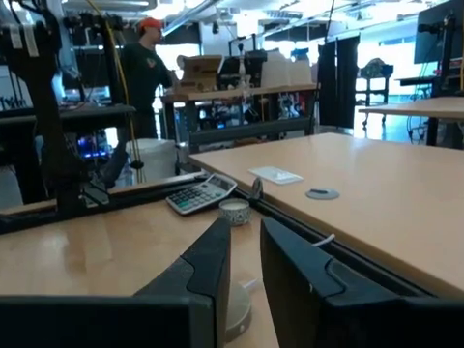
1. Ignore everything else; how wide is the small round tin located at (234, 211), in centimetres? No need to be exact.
Approx. 6 centimetres.
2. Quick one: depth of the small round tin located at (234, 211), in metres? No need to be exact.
Approx. 0.59 metres.
